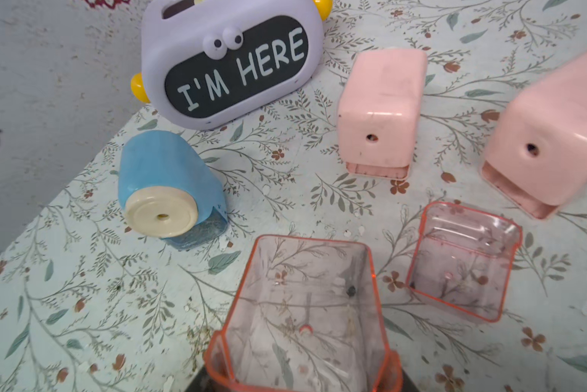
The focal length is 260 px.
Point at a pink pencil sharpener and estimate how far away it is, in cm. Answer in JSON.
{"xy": [379, 106], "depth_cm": 16.2}
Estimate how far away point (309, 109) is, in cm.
29.6
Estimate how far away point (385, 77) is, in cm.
17.1
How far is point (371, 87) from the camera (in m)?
0.171
